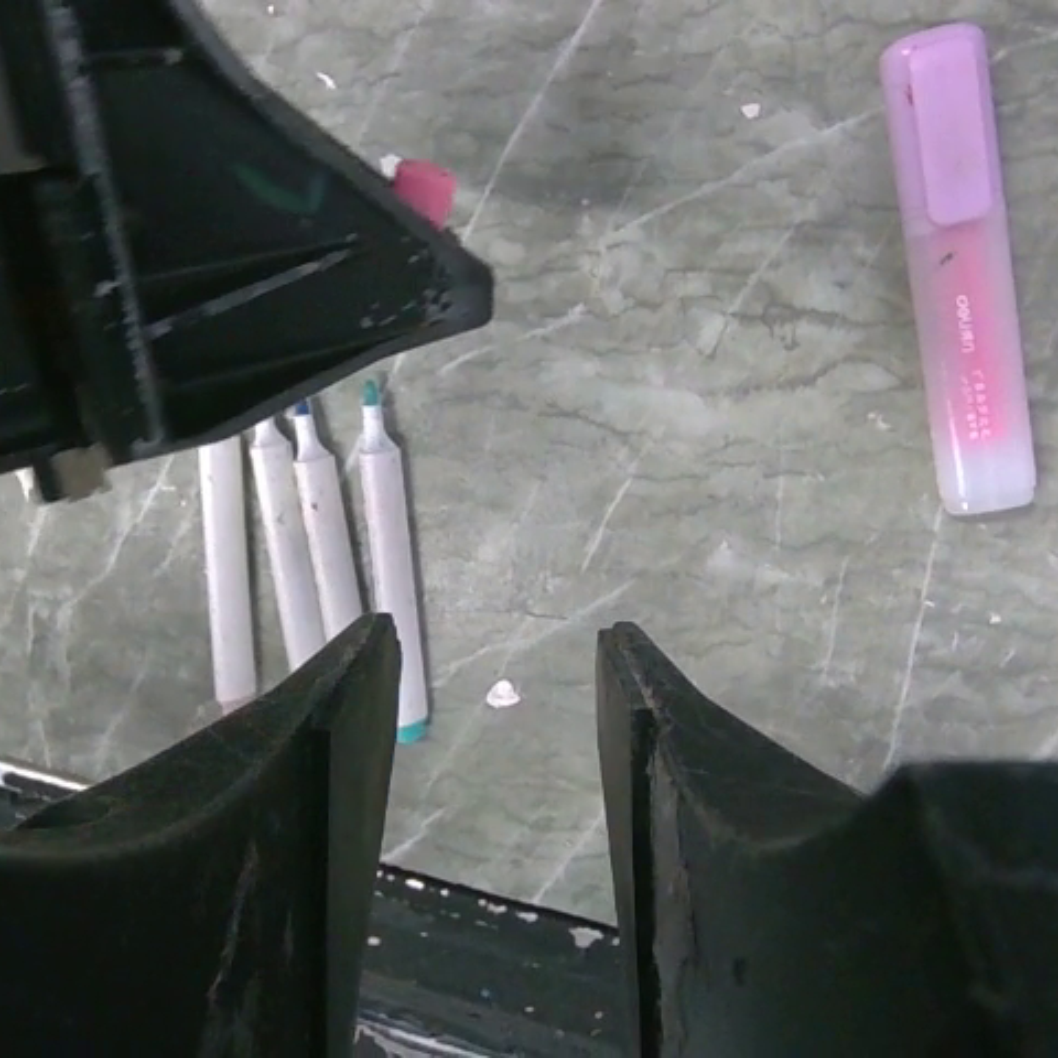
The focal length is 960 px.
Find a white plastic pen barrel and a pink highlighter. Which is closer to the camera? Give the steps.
White plastic pen barrel: pixel (320, 479), depth ≈ 28.7 cm
Pink highlighter: pixel (935, 82), depth ≈ 22.0 cm
Compare the depths: 22.0 < 28.7
Answer: pink highlighter
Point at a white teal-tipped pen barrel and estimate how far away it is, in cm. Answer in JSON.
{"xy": [384, 479], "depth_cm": 28.6}
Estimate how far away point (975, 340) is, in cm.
23.4
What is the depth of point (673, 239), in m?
0.26
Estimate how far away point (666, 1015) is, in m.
0.08
